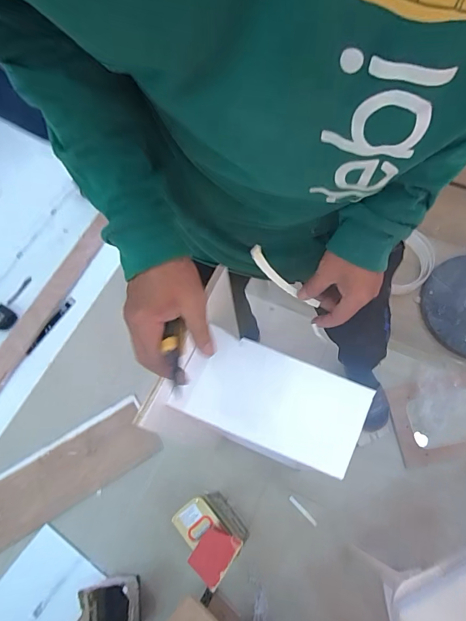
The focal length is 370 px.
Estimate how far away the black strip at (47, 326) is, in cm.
127.0
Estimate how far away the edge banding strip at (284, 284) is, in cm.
46.0
